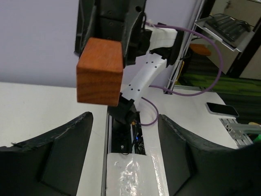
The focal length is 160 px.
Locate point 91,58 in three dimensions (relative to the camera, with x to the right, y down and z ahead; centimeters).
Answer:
(-2.8, -2.9, 11.4)

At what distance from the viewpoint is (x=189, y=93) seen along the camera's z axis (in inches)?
34.40

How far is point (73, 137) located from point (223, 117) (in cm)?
80.3

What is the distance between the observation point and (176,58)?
560mm

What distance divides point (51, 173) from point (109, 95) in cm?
6.1

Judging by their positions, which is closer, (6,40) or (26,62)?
(6,40)

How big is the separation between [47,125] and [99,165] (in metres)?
0.242

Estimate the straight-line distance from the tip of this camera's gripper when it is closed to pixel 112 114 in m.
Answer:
0.365

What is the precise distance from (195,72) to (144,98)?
2614 mm

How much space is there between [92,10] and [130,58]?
0.071 metres

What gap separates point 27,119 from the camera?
57.5 cm

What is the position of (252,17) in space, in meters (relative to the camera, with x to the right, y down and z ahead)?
(2.015, -1.353, 2.618)

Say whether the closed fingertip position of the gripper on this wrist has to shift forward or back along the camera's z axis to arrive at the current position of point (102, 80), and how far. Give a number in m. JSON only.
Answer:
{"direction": "back", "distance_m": 0.039}

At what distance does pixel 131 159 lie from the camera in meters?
0.509

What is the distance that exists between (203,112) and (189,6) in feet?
1.541

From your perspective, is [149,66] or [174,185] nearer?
[174,185]

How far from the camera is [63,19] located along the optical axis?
60.6 cm

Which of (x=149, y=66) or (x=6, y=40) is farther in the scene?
(x=6, y=40)

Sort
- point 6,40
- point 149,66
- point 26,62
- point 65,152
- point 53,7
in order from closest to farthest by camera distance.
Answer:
point 65,152, point 149,66, point 53,7, point 6,40, point 26,62

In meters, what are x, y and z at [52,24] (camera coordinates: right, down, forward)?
(-0.304, -0.291, 0.614)

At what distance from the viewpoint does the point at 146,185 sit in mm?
457

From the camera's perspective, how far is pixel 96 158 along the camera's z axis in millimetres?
501

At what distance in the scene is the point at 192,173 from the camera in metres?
0.067

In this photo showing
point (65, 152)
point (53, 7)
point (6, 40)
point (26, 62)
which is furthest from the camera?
point (26, 62)

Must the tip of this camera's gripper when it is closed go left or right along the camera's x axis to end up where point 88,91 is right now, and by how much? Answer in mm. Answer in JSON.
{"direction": "left", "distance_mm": 24}

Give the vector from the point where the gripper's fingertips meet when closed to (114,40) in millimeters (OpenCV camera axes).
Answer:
(-14, -95, 63)

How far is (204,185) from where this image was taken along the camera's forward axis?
0.200 feet
